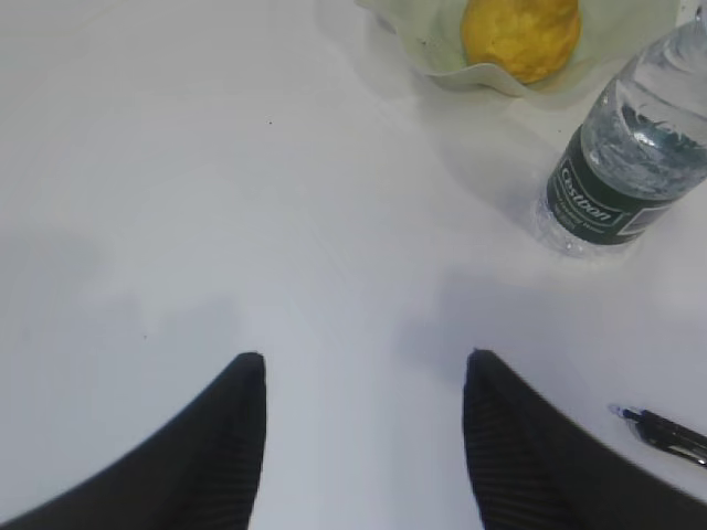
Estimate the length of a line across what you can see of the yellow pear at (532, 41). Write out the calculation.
True span ≈ 7.1 cm
Edge pixels: (463, 41), (577, 41)
Span in the image = 577 - 463 = 114 px
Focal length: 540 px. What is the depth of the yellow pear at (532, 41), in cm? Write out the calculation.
Depth = focal length · true span / span in the image = 540 · 7.1 / 114 = 33.6 cm
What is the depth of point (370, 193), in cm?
34.7
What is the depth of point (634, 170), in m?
0.24
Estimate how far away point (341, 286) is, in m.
0.32
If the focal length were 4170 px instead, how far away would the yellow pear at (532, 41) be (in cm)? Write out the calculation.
Depth = focal length · true span / span in the image = 4170 · 7.1 / 114 = 259.7 cm
